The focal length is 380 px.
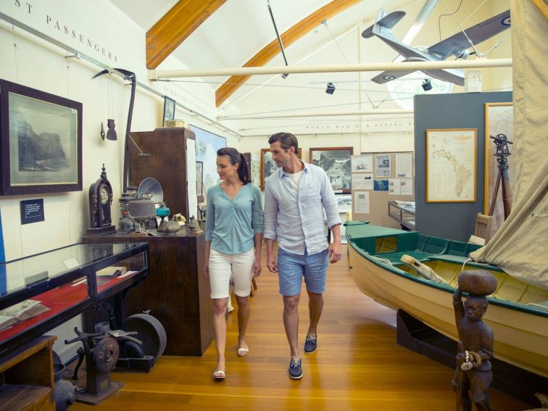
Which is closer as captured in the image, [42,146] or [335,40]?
[42,146]

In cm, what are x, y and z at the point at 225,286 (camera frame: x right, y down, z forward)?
(-35, 58, 271)

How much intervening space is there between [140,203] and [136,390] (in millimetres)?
1513

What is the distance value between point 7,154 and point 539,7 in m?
3.18

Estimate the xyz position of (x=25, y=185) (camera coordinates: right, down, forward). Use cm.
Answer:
(-167, -14, 258)

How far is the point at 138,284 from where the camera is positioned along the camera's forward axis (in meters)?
3.05

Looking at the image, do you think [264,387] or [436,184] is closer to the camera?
[264,387]

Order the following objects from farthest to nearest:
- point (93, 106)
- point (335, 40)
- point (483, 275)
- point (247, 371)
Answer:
1. point (335, 40)
2. point (93, 106)
3. point (247, 371)
4. point (483, 275)

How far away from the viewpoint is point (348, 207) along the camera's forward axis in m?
10.2

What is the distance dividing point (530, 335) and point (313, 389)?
1.35 meters

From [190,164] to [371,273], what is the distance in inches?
85.7

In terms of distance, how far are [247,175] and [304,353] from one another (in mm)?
1528

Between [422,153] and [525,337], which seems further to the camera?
[422,153]

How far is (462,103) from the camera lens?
4.69 metres

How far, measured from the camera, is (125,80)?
4020 mm

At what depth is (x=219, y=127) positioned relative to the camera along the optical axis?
855 cm

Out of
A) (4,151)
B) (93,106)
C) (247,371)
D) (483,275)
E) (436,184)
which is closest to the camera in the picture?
(483,275)

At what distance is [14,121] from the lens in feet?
8.09

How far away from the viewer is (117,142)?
12.8 ft

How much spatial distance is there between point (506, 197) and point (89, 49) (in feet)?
15.0

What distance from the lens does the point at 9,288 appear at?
5.62 feet

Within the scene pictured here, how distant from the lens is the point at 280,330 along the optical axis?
361cm

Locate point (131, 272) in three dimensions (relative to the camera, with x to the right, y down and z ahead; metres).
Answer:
(-1.03, 0.49, 2.78)
